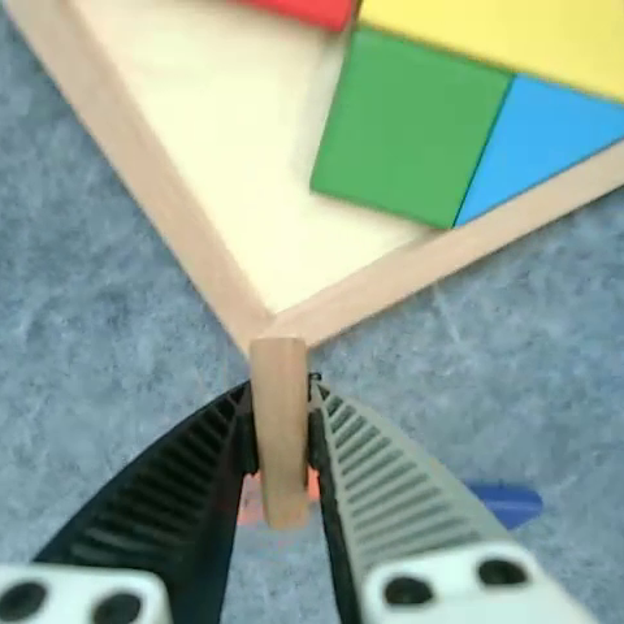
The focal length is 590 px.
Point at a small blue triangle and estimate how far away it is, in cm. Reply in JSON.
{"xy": [551, 126], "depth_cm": 12.9}
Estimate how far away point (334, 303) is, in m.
0.15
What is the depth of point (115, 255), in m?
0.15
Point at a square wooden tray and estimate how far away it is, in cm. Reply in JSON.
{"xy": [202, 96], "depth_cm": 13.5}
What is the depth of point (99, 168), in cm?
14.5
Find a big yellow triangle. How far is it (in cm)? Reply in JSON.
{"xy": [580, 44], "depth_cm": 12.2}
